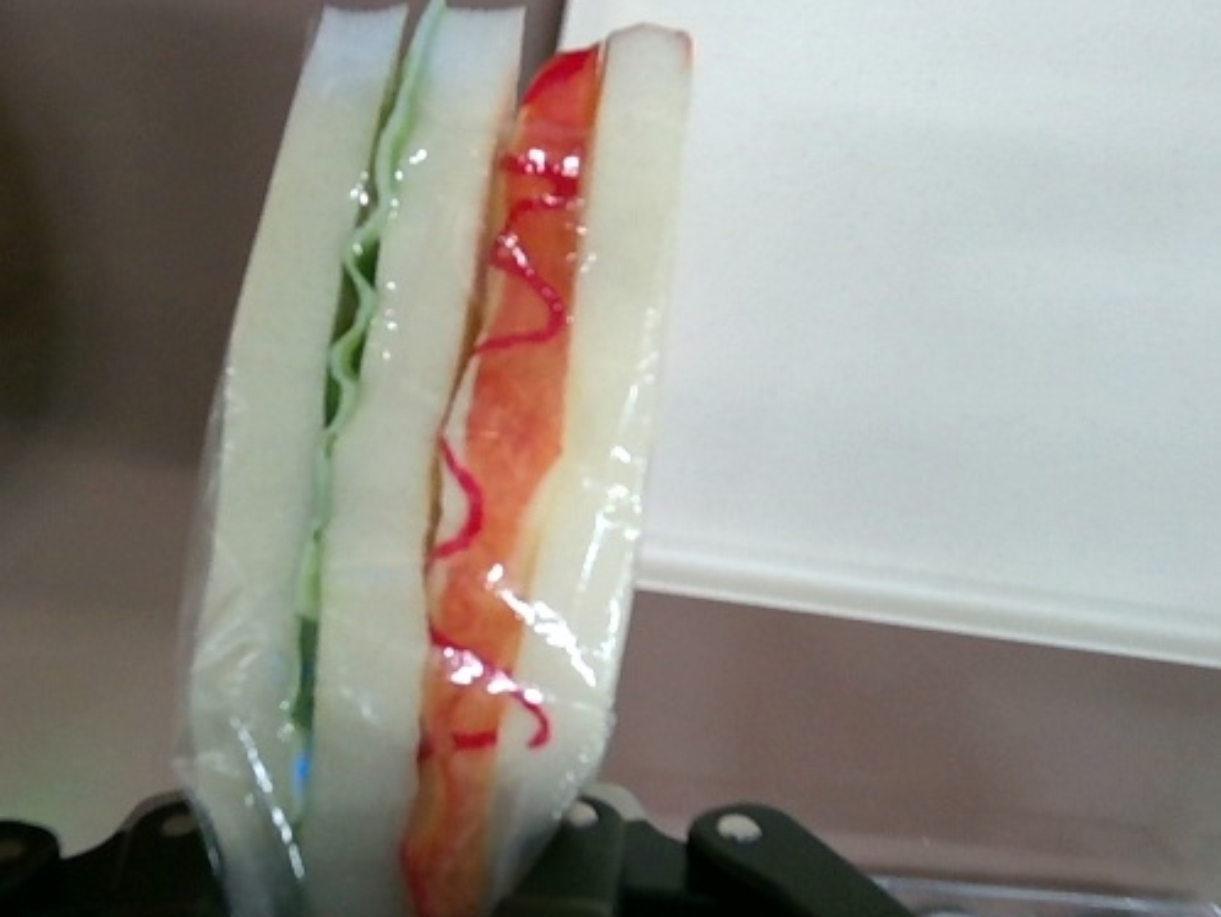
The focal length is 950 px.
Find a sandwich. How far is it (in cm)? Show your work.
Location: (427, 459)
Endpoints: (204, 483), (637, 536)
Apparent size = √((637 − 204)² + (536 − 483)²) = 436 px
Physical size ≈ 5.3 cm
Depth = focal length × physical size ÷ apparent size = 950 × 5.3 ÷ 436 = 11.5 cm
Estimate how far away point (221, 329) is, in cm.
32.3
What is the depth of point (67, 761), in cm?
43.5
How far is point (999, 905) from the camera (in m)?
0.478
